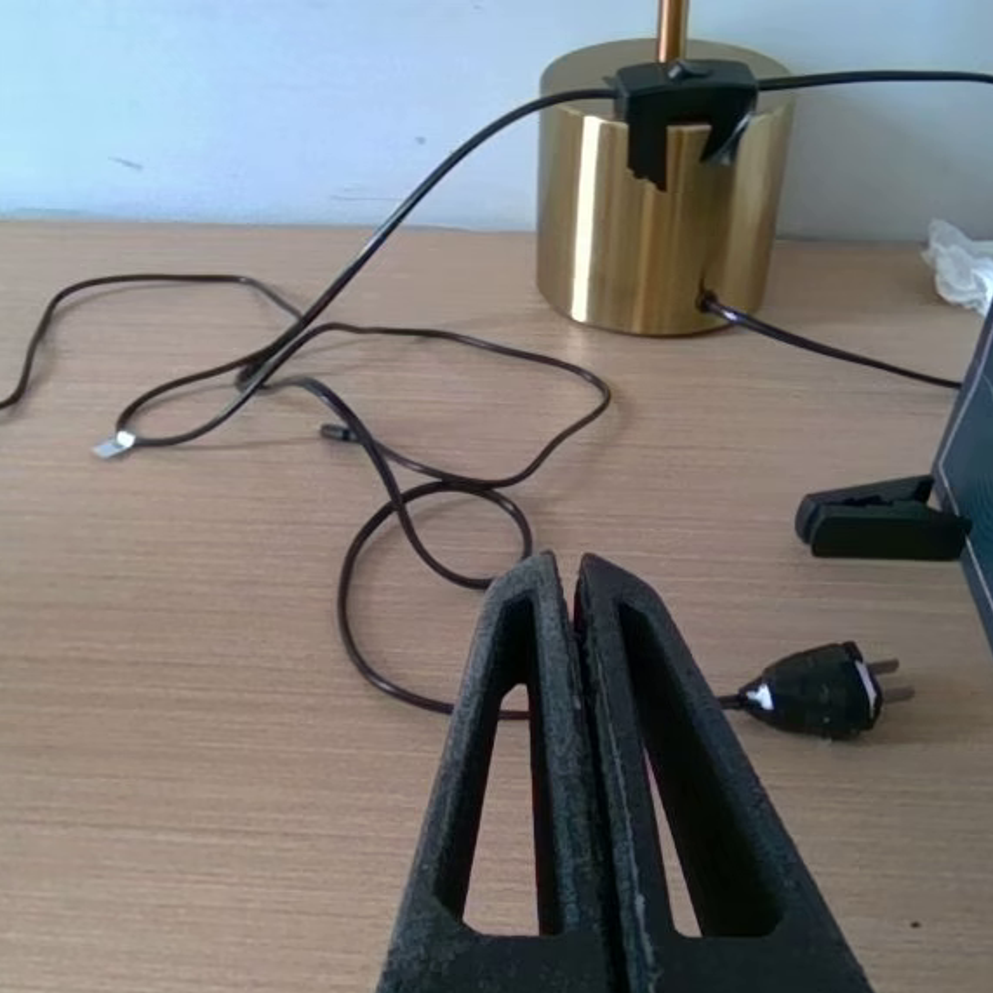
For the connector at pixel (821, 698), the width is 31 mm.
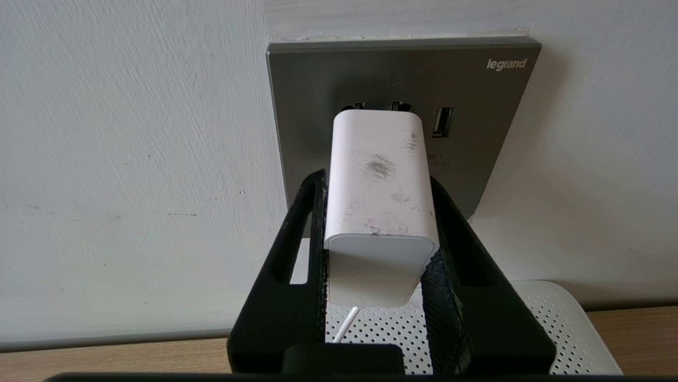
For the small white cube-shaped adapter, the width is 27 mm.
